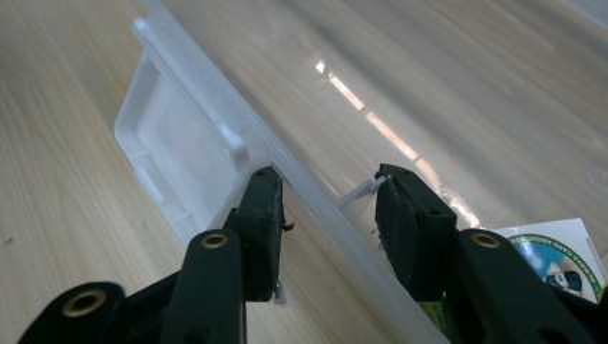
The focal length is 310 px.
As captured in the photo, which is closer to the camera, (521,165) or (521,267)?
(521,267)

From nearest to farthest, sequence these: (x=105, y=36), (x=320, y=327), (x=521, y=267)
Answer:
(x=521, y=267)
(x=320, y=327)
(x=105, y=36)

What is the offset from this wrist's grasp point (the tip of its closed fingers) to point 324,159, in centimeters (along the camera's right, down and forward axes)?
(0.4, -1.4, 7.7)

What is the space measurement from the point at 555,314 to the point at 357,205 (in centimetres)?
12.9

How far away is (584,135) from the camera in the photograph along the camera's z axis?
7.44 inches

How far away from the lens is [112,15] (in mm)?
245

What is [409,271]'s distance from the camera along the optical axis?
7.7 centimetres

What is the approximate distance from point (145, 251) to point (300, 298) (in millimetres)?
89

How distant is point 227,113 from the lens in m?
0.084

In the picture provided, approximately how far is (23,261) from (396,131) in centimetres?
22.7

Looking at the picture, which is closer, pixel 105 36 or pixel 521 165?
pixel 521 165

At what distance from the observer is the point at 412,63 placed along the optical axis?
0.213m

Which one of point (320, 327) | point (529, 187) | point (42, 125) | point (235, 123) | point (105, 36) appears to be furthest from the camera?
point (105, 36)

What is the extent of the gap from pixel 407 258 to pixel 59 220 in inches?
7.74

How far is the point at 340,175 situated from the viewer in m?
0.185

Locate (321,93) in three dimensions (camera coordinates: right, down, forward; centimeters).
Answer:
(1.2, -5.2, 20.7)

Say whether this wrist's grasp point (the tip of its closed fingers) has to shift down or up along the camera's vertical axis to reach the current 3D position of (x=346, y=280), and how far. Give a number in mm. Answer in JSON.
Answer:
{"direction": "down", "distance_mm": 51}

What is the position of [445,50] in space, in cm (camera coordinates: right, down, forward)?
(9.9, -8.4, 21.6)

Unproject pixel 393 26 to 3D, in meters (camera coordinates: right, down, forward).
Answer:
(0.066, -0.106, 0.226)

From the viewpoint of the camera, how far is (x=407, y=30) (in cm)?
22.4

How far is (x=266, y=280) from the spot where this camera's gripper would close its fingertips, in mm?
47

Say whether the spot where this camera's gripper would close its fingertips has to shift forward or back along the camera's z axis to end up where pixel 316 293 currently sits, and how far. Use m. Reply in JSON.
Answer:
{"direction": "forward", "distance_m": 0.050}

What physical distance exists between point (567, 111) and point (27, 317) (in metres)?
0.332

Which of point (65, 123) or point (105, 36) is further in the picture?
point (105, 36)

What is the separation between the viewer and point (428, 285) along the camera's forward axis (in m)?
0.076

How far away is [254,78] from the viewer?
0.699 ft
